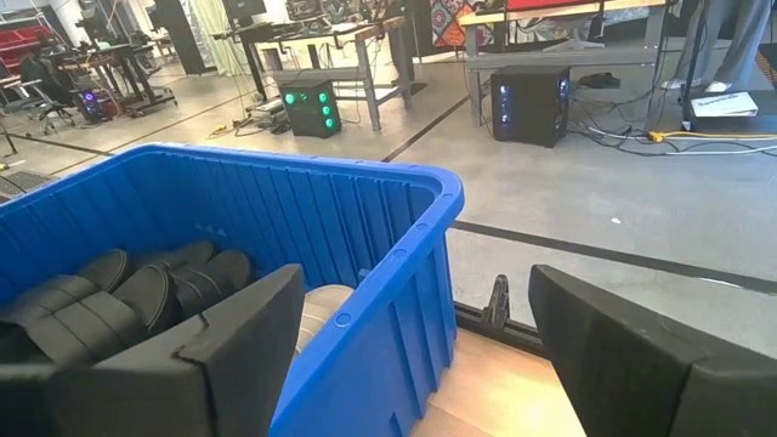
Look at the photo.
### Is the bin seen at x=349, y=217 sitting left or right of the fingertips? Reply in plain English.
To reach the bin seen at x=349, y=217, the hand has to go left.

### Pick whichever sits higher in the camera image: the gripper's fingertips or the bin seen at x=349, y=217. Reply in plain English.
The bin seen at x=349, y=217 is higher in the camera image.

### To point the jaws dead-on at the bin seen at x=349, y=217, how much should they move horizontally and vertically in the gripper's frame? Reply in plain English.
To line the gripper up with the bin seen at x=349, y=217 in its own frame, it should move 2.1in left and 4.0in down.

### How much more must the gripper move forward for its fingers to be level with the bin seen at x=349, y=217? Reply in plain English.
Moving straight along its axis, the tool tip reaches the level of the bin seen at x=349, y=217 after 12.5in.

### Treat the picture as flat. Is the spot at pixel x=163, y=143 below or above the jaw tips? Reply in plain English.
In the picture, the spot at pixel x=163, y=143 is above the jaw tips.

